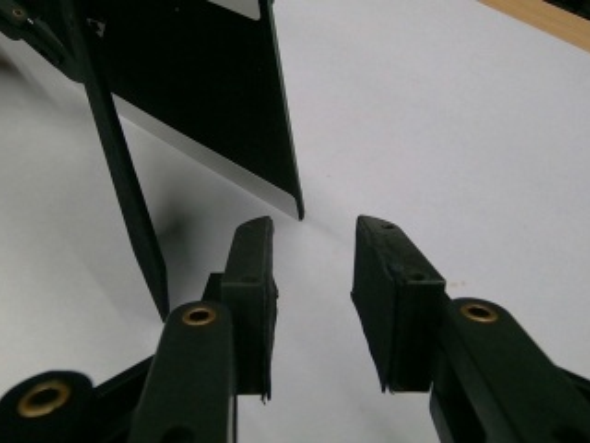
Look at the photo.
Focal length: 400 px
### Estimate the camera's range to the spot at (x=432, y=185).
The depth is 10in.

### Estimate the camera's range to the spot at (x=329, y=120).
The depth is 11in.

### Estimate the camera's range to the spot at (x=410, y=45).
The depth is 13in.

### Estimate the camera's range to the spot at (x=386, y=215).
The depth is 9in.

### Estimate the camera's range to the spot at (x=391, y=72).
The depth is 12in.

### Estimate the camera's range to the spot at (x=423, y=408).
The depth is 7in.

